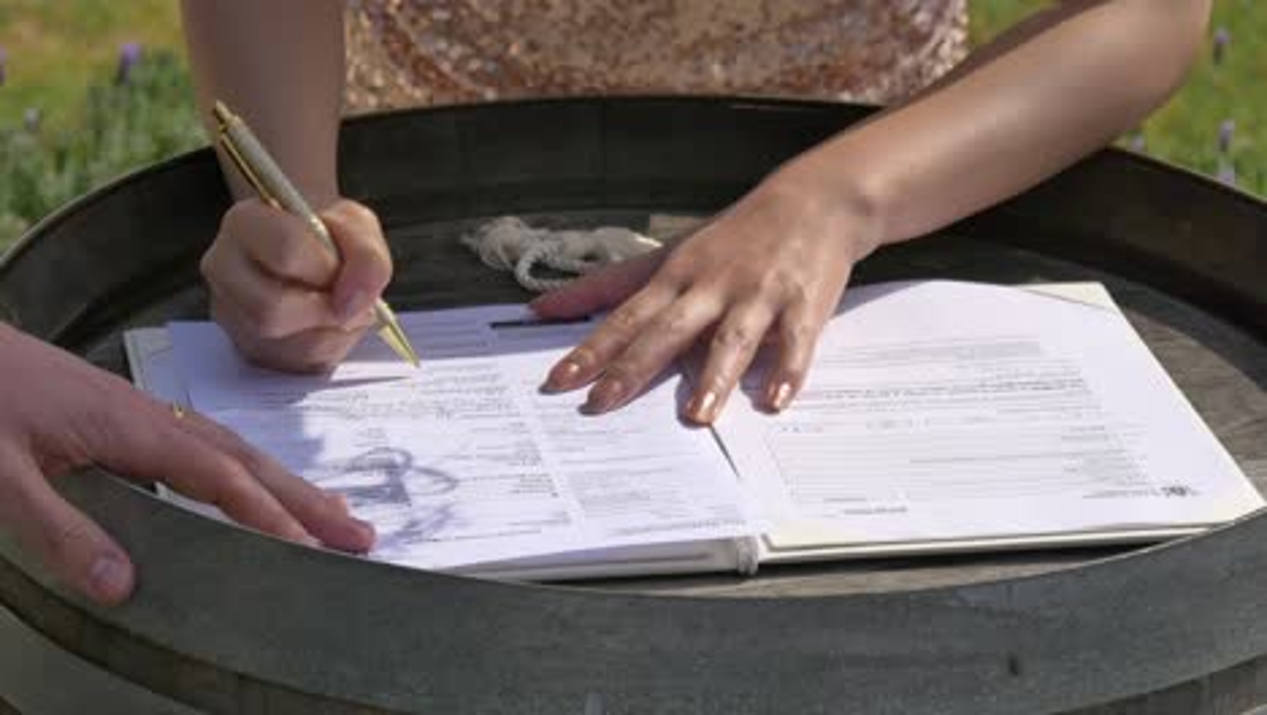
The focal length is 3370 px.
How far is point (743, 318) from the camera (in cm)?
139.7
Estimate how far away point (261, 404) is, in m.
1.35
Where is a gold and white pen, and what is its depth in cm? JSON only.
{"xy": [293, 204], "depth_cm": 134.9}
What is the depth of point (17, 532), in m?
1.18
